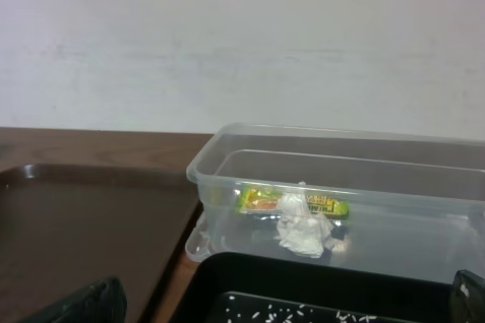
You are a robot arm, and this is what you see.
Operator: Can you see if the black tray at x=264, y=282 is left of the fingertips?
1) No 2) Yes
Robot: 2) Yes
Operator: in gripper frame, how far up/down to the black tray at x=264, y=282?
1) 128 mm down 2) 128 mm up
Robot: 1) 128 mm down
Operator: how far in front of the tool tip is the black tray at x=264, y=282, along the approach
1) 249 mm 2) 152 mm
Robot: 2) 152 mm
